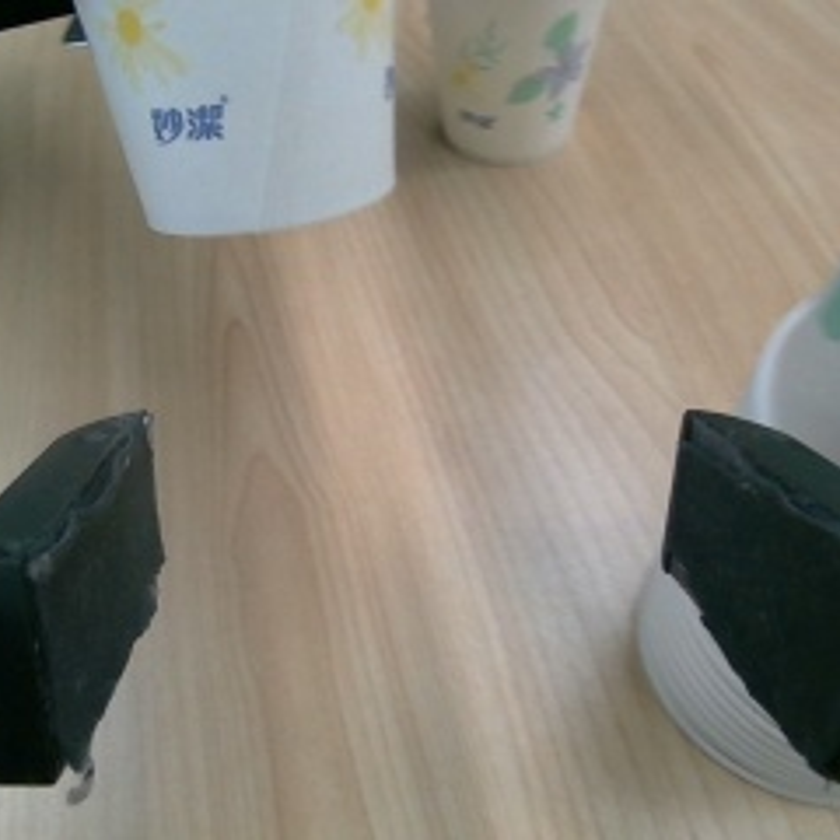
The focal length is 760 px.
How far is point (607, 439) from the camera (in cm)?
22.8
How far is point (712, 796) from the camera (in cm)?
17.2
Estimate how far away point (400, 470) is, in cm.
23.0
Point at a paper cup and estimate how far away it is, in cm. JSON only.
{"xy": [246, 82], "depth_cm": 12.6}
